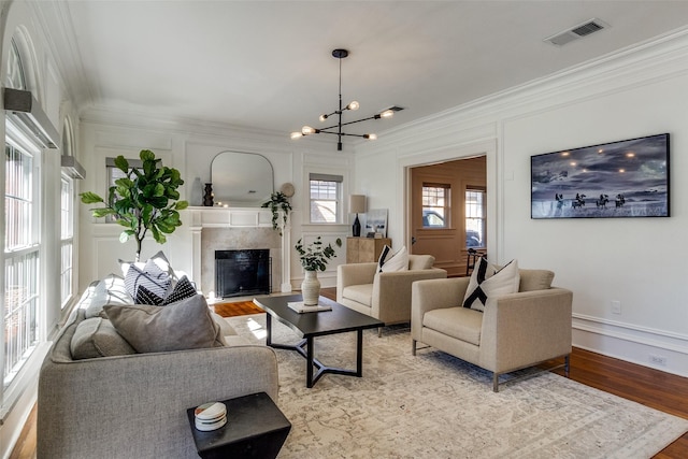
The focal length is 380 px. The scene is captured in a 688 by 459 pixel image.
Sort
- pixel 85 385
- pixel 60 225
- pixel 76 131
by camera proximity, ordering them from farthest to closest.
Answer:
pixel 76 131 > pixel 60 225 > pixel 85 385

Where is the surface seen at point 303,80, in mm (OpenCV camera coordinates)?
(-427, -1583, 4074)

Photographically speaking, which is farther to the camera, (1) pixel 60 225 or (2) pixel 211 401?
(1) pixel 60 225

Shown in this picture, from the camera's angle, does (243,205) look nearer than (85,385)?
No

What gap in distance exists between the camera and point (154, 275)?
3.10 meters

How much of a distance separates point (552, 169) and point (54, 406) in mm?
4335

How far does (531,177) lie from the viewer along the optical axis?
4227mm

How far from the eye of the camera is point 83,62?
3.70 meters

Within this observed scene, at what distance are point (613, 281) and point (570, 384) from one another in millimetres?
1259

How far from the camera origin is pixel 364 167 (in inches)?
281

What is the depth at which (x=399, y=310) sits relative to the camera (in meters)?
4.05

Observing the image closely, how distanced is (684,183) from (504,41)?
1849 mm

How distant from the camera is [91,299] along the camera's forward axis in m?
2.43

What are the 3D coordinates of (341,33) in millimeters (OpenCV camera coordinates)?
(-22, -1569, 3084)

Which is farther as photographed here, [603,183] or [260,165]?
[260,165]

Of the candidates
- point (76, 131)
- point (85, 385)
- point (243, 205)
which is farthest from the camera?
point (243, 205)

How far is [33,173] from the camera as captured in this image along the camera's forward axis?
287 centimetres

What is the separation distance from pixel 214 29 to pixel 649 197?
152 inches

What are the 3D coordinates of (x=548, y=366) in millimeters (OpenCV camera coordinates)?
(1725, 1150, 3240)

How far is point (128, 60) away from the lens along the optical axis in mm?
3652

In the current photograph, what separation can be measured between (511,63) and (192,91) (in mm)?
3475

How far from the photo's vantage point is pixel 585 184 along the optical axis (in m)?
3.73

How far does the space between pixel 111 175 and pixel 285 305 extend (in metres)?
3.60
